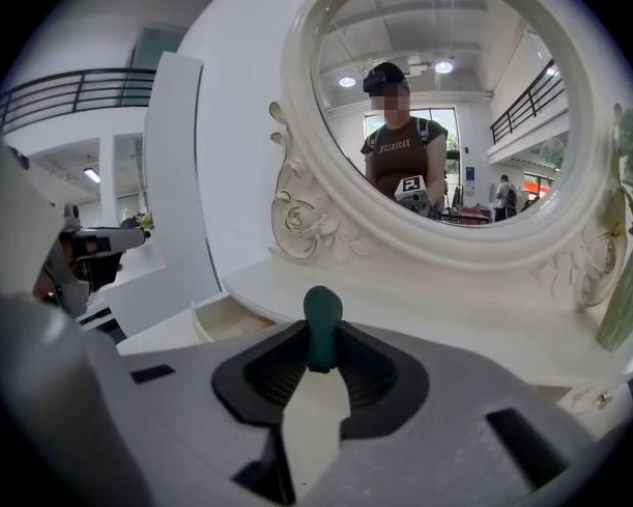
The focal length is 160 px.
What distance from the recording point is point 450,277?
166mm

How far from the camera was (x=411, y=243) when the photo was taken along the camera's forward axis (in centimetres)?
17.5

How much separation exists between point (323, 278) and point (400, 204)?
16.9 centimetres

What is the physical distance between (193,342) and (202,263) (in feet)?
2.158

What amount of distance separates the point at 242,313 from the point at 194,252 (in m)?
0.653

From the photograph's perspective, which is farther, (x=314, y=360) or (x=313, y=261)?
(x=313, y=261)

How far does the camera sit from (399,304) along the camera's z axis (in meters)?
0.185

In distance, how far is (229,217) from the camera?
537 millimetres

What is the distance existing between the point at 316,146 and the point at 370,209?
12.2 cm

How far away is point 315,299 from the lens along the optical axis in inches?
4.61

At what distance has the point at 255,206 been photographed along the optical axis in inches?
16.82

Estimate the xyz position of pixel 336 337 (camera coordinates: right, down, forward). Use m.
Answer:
(0.013, 0.056, 0.097)

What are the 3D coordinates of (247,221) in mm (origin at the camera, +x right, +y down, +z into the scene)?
(-224, -101, 472)

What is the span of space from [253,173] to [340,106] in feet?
0.961

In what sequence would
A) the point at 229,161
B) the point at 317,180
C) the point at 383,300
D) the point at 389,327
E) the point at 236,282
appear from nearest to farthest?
1. the point at 389,327
2. the point at 383,300
3. the point at 317,180
4. the point at 236,282
5. the point at 229,161

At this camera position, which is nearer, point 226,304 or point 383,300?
point 383,300

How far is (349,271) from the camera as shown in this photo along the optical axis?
0.253m

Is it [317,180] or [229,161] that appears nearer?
[317,180]

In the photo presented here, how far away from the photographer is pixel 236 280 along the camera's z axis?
266mm

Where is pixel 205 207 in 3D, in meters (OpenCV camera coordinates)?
(-0.549, -0.218, 0.661)

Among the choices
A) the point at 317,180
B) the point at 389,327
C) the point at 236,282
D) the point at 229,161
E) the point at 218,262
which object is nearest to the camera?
the point at 389,327

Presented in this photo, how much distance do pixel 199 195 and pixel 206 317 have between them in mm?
730

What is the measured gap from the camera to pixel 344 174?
19.3 cm
